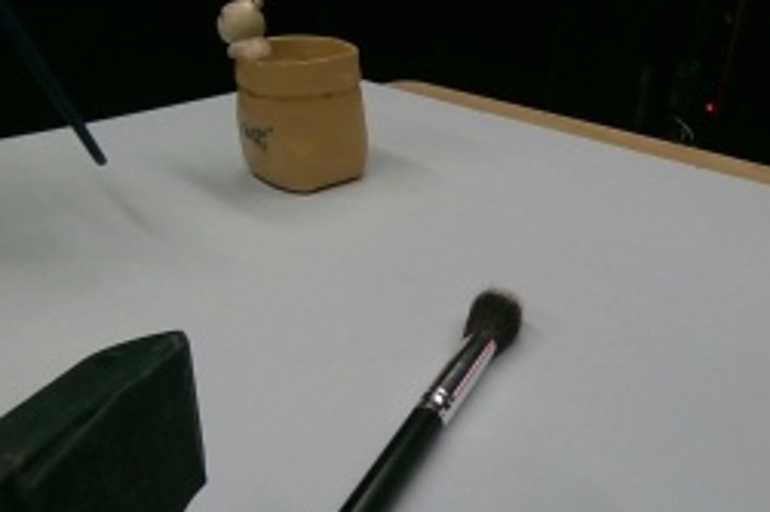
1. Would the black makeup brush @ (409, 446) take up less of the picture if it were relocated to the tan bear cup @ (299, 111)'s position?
Yes.
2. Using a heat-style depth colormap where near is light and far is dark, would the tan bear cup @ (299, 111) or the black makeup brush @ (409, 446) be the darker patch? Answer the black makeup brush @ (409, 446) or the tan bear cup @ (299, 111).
The tan bear cup.
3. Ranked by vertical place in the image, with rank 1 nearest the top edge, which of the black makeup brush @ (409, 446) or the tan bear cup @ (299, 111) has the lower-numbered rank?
The tan bear cup.
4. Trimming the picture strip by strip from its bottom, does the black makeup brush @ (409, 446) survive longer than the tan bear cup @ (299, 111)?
No.
